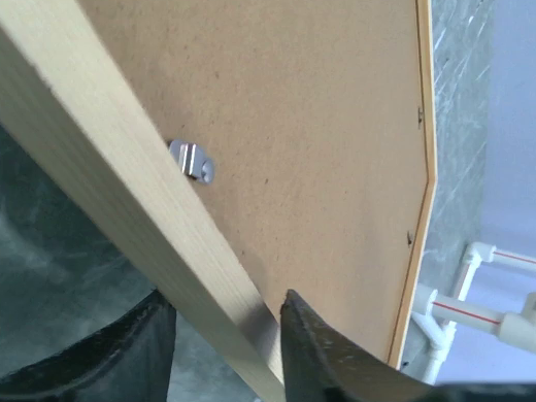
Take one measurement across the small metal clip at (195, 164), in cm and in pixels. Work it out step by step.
True size ≈ 1.7 cm
Opposite edges: (176, 140), (210, 182)
Apparent size = √((210 - 176)² + (182 - 140)²) = 54 px
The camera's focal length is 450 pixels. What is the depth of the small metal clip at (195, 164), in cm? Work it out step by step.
Depth = focal length × true size / apparent size = 450 × 1.7 / 54 = 14.2 cm
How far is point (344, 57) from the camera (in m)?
0.238
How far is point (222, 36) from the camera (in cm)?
14.6
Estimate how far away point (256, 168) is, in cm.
16.8
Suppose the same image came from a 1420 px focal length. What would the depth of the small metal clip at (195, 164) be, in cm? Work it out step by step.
Depth = focal length × true size / apparent size = 1420 × 1.7 / 54 = 44.7 cm
